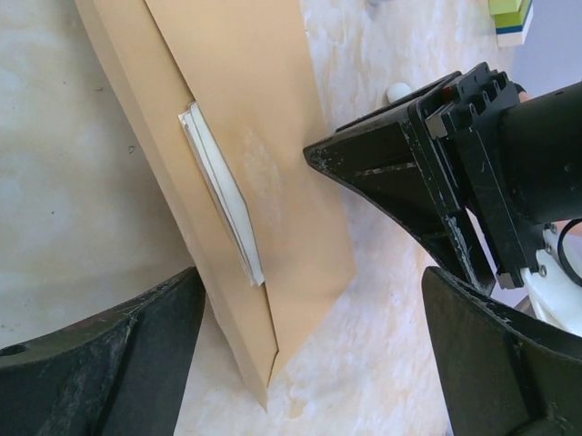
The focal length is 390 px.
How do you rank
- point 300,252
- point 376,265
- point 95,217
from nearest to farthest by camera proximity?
1. point 95,217
2. point 300,252
3. point 376,265

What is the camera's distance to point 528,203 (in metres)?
0.159

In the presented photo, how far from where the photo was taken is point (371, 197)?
211 mm

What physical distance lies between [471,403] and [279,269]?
0.140 m

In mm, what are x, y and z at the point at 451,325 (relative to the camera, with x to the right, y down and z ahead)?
(48, 32, 113)

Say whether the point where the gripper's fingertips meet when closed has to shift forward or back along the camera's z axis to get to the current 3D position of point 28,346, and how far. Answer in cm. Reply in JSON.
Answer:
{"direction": "back", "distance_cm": 6.9}

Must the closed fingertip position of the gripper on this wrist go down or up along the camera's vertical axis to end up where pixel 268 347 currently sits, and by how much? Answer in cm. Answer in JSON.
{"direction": "down", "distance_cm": 5.4}

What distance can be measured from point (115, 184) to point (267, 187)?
0.078m

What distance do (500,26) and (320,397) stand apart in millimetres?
500

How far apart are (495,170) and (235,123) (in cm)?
11.7

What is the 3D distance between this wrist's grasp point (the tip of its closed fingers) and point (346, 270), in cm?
14.2

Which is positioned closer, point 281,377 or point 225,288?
point 225,288

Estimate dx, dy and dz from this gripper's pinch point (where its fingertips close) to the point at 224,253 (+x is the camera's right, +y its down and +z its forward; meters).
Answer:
(-0.041, -0.004, 0.045)

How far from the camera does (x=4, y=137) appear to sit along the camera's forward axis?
0.406ft

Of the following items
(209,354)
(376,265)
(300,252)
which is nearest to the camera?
(209,354)

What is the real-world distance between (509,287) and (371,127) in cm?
9.7

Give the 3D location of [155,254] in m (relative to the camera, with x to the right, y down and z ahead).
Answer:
(-0.055, 0.015, 0.167)

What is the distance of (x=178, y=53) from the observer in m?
0.161

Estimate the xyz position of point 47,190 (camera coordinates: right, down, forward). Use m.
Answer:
(-0.079, -0.009, 0.134)

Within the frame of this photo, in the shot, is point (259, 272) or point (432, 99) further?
point (259, 272)

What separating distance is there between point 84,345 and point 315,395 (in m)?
0.231

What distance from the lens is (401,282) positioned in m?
0.369

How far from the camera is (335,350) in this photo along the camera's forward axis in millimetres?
290

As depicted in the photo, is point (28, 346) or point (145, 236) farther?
point (145, 236)

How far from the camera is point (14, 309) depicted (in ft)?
0.432

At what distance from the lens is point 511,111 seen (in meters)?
0.165

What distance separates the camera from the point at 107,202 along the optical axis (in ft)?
0.490
